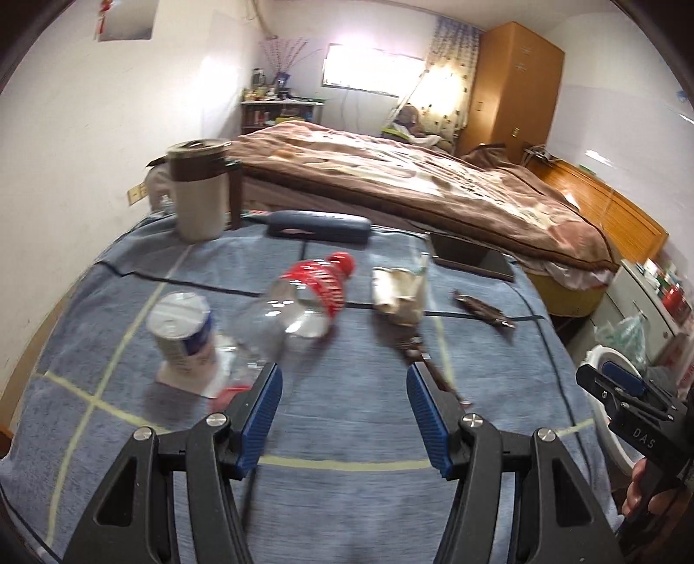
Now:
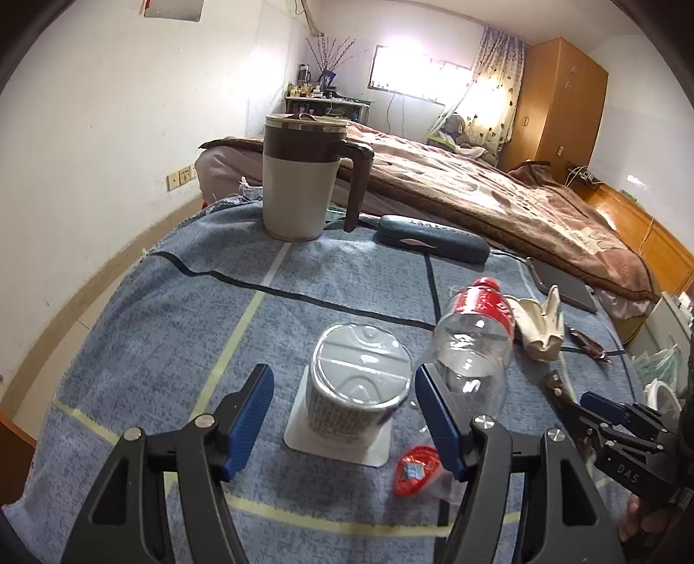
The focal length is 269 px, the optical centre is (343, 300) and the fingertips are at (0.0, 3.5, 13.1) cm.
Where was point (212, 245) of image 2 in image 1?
[136, 252]
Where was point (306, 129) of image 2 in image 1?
[193, 156]
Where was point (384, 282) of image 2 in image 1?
[256, 266]
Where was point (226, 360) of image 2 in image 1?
[134, 328]
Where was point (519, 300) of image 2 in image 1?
[390, 270]
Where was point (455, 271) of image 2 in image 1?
[329, 252]
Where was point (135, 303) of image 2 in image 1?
[84, 299]
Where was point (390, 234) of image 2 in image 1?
[273, 227]
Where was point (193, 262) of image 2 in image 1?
[122, 266]
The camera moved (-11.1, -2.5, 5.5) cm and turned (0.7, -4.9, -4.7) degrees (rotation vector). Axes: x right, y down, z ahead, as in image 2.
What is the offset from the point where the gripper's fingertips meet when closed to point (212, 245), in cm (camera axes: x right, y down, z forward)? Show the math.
Same point in image 1: (136, 252)
Lens distortion: too large to triangulate
Estimated depth ≈ 23.4 cm
Right of the camera ≈ -12.7 cm
Down from the camera ≈ -5.3 cm
From the fingertips = (right, down, depth) − fingertips = (-12.7, -5.3, 23.4) − (0.0, 3.5, 13.1) = (-12.7, -8.8, 10.3) cm
Is that point where the fingertips would close? no
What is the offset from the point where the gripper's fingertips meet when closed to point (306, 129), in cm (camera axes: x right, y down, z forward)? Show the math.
Same point in image 1: (193, 156)
Lens distortion: too large to triangulate
Estimated depth ≈ 20.7 cm
Right of the camera ≈ -3.4 cm
Down from the camera ≈ -15.6 cm
From the fingertips = (right, down, depth) − fingertips = (-3.4, -15.6, 20.7) − (0.0, 3.5, 13.1) = (-3.4, -19.1, 7.6) cm
Is that point where the fingertips would close? no
